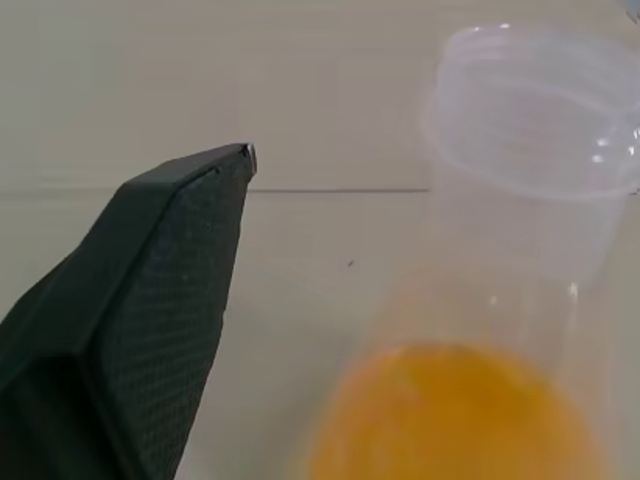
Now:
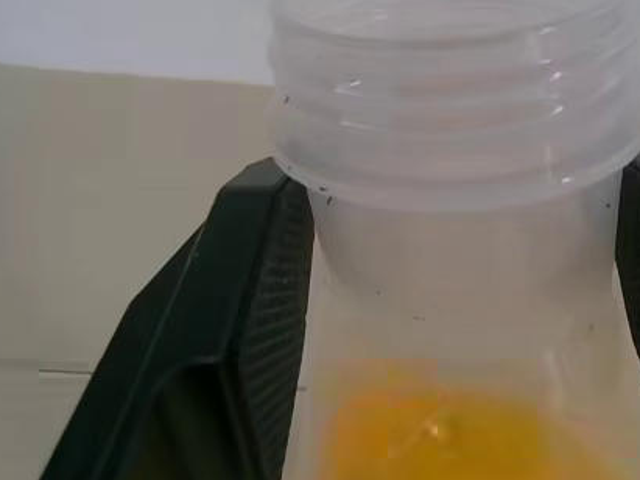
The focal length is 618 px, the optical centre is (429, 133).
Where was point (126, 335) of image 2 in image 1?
on the gripper
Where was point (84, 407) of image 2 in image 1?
on the gripper
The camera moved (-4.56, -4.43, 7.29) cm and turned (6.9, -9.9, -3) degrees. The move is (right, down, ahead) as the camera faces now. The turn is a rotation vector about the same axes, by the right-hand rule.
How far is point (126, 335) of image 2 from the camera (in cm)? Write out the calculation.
Same point in image 1: it moves with the camera, so can't triangulate
Depth by eye ~ 6.1 cm
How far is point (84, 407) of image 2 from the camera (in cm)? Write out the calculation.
Same point in image 1: it moves with the camera, so can't triangulate
Depth by eye ~ 5.8 cm
